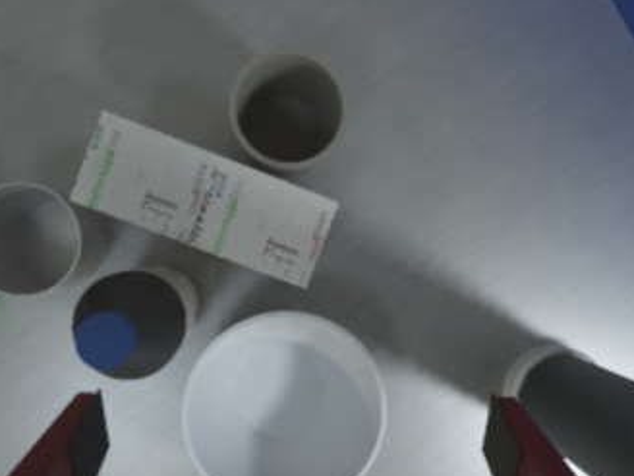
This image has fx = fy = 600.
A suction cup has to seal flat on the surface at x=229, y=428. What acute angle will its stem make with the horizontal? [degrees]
38
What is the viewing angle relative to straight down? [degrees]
7
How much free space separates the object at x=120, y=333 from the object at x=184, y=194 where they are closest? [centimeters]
2.6
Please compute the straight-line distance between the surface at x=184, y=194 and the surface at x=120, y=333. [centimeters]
12.4
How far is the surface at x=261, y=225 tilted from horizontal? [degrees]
0
